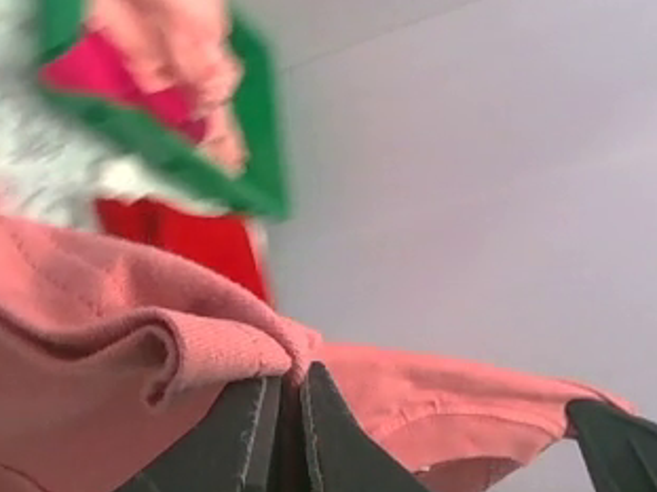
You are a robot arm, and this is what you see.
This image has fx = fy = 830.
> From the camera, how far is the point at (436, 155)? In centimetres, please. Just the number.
99.7
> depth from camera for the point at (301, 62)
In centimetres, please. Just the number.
110.9
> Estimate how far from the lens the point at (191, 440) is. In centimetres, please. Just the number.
9.9
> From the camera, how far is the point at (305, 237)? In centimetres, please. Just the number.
104.1
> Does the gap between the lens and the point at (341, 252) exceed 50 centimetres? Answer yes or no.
Yes
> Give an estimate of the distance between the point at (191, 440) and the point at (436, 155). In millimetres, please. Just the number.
919
